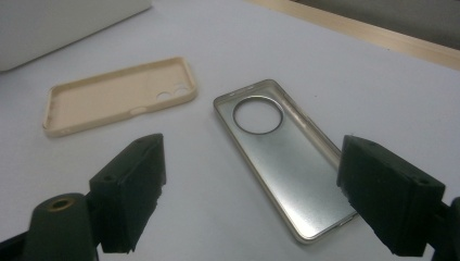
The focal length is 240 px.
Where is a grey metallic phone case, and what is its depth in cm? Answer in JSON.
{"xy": [291, 154], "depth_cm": 21.9}
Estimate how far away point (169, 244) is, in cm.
17.7
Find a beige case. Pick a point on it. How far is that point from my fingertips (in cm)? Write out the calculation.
Where the fingertips would meet: pixel (248, 144), depth ~ 11.2 cm
Beige case: pixel (93, 101), depth ~ 27.7 cm
Forward = object depth - fingertip depth = 27.7 - 11.2 = 16.5 cm
Right of the fingertips ~ -16.9 cm
Down from the fingertips ~ -4.0 cm
Straight-line distance = sqrt(forward**2 + right**2 + down**2) = sqrt(16.5**2 + (-16.9)**2 + (-4.0)**2) = 24.0 cm
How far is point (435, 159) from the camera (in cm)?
20.5
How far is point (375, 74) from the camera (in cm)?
28.0
